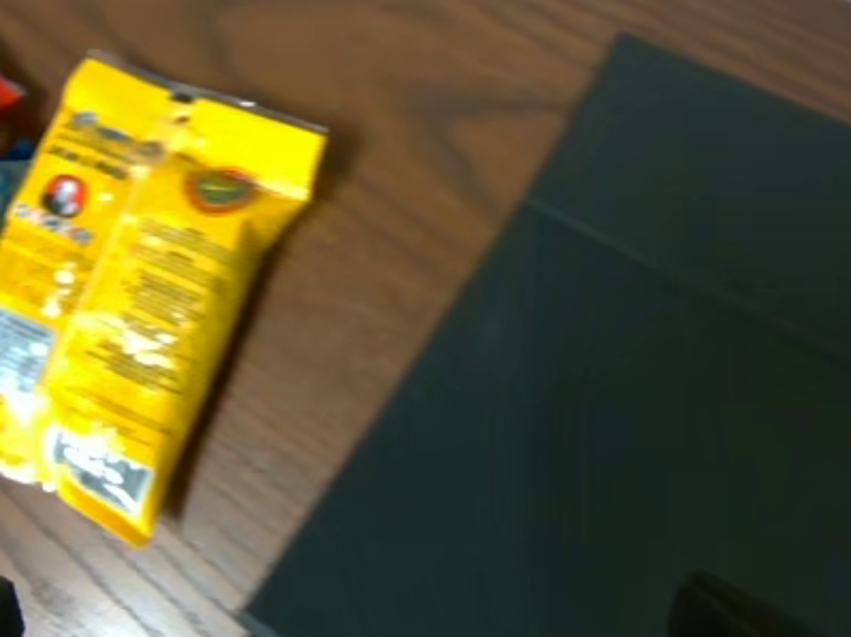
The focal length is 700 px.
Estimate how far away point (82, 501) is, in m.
0.26
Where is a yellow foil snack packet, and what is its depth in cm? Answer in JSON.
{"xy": [167, 188], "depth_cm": 25.9}
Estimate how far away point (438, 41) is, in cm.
27.7
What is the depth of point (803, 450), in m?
0.21
